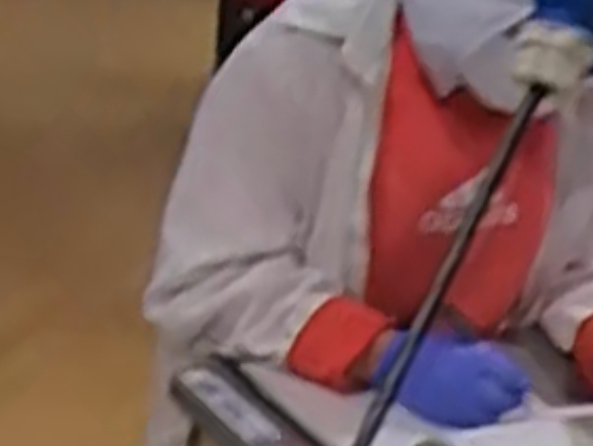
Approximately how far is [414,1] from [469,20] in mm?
56

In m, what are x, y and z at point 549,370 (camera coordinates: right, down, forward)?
(0.265, 0.155, 1.480)

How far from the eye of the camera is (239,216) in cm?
135.3

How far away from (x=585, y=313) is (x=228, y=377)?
1.262ft

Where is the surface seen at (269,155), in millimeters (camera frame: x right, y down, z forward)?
(-27, -65, 1351)

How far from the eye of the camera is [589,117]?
1446 mm

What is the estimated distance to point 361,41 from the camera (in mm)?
1359

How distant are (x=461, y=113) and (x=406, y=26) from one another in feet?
0.336

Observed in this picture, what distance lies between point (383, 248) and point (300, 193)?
0.098 m

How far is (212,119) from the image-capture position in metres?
1.388

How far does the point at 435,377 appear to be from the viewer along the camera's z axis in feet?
3.991

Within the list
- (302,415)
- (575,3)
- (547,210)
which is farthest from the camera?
(547,210)

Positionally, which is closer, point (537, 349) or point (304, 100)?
point (304, 100)

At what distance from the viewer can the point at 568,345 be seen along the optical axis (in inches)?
57.34

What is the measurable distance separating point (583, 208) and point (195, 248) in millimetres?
426

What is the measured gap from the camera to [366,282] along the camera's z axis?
1.400 m

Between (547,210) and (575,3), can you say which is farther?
(547,210)

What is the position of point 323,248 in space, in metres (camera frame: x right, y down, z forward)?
(0.027, 0.025, 1.392)

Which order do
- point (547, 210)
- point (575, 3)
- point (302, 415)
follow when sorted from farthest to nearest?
point (547, 210) → point (302, 415) → point (575, 3)

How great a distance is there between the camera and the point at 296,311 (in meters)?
1.326

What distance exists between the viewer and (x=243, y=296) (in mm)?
1346

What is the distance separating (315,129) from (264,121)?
5.0 centimetres

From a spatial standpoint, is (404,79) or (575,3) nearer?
(575,3)
